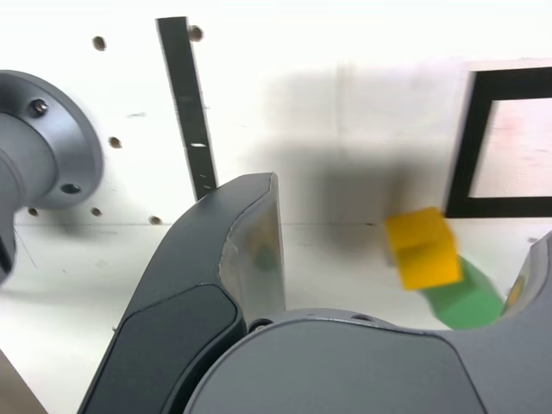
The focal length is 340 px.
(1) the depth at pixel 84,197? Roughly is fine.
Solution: About 264 millimetres.
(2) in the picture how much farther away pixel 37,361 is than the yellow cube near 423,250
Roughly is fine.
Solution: About 176 millimetres.
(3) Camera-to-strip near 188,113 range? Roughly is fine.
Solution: About 231 millimetres.
